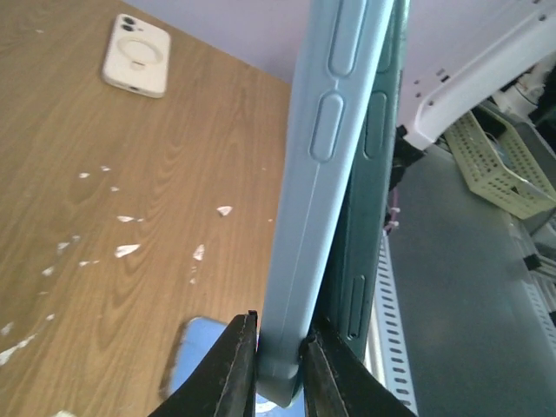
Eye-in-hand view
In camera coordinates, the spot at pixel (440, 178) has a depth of seventy-one centimetres.
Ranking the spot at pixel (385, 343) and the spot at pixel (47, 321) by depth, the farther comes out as the spot at pixel (385, 343).
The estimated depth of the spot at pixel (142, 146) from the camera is thirty-nine centimetres.
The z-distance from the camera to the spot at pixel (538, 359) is fifty-three centimetres.
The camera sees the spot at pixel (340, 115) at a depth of six centimetres.
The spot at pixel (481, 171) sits seventy centimetres from the camera.
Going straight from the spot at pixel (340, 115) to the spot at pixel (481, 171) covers seventy-seven centimetres.
